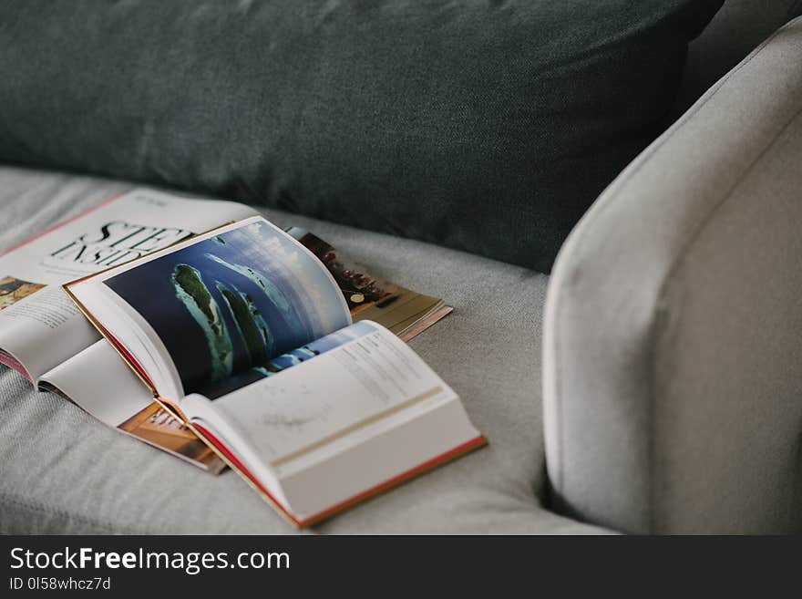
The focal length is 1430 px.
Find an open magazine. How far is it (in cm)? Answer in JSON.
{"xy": [279, 366], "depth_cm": 130.9}
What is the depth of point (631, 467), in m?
1.12
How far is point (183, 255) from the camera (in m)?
1.40
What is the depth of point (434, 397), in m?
1.24
